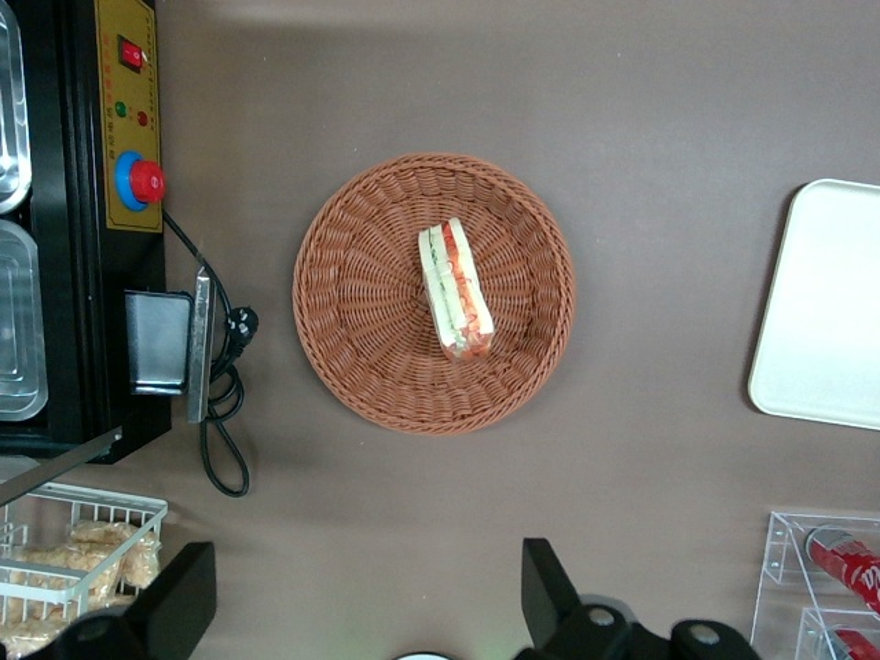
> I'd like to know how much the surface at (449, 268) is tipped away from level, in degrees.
41
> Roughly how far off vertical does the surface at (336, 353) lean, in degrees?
36
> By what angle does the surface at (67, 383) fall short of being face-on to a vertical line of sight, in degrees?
3
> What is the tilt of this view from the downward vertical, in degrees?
8
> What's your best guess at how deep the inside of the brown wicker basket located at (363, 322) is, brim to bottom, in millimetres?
39
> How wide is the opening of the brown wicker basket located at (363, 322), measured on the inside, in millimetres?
271
